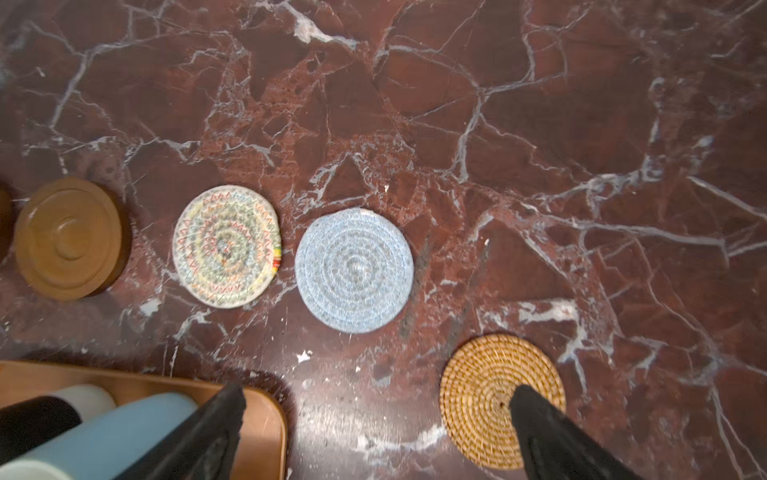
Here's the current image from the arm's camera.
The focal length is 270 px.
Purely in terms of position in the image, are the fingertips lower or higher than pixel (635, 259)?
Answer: Lower.
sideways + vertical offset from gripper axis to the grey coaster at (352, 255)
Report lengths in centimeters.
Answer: Left: 1.6 centimeters, down: 3.4 centimeters.
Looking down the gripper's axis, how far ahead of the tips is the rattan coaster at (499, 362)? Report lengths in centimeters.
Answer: 10.4 centimeters.
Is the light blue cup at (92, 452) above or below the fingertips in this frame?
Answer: Below.
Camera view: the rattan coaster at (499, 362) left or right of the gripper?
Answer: Right.
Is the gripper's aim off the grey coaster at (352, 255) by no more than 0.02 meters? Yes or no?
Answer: No.
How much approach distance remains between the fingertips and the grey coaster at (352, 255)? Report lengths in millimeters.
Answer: 153 millimeters.
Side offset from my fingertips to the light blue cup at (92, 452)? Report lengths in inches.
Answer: Left: 6.8 inches.
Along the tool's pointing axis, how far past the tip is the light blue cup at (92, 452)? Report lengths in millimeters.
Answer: 34 millimeters.
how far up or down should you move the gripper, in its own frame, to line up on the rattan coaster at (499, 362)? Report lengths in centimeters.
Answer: Down: 10.7 centimeters.
